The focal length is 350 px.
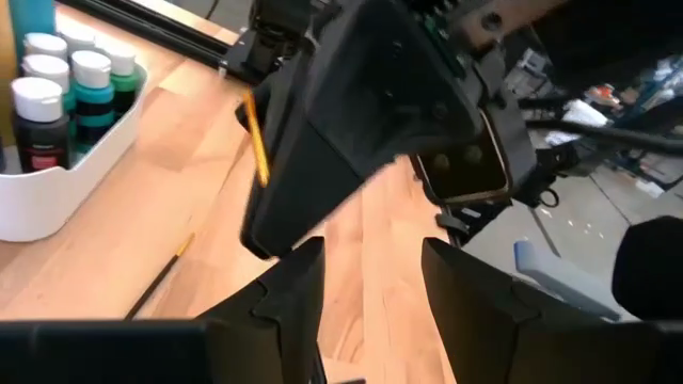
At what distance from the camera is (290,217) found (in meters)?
0.103

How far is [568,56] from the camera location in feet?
0.326

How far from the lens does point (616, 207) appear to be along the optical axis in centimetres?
399.3

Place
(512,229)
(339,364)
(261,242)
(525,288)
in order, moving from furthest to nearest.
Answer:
(512,229)
(339,364)
(261,242)
(525,288)

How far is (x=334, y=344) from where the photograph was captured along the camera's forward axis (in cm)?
32.9

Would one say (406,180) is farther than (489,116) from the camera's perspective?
Yes

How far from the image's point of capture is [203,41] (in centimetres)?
60.2

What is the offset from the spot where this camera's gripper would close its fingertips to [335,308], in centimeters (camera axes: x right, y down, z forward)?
(-1.9, 9.8, 24.7)

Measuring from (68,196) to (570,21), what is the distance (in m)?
0.346

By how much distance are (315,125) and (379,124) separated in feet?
0.076

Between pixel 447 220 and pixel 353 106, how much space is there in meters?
0.481

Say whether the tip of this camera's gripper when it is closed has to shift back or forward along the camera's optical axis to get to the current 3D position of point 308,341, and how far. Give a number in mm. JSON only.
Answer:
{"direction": "back", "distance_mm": 26}

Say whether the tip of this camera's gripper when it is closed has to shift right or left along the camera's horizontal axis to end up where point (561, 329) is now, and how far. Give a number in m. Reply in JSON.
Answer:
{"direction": "right", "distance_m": 0.021}

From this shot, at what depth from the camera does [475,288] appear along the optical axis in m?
0.071

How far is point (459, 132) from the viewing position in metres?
0.115

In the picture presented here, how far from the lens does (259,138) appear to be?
0.111m

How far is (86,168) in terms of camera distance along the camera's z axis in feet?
0.959

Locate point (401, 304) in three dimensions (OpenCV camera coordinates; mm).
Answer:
(67, 127, 400)

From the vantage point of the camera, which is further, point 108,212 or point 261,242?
point 108,212

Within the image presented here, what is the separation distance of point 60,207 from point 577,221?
3800 millimetres

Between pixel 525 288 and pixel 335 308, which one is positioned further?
pixel 335 308

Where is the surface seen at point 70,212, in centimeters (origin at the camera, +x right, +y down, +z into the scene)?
(-23.7, 1.5, 29.6)

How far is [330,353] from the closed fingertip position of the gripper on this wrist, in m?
0.247

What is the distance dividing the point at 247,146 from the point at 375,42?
402 mm

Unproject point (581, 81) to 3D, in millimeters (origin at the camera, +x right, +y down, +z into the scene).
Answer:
(68, -33, 99)

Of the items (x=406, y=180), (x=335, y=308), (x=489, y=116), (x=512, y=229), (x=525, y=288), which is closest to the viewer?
(x=525, y=288)

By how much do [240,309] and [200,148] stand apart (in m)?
0.412
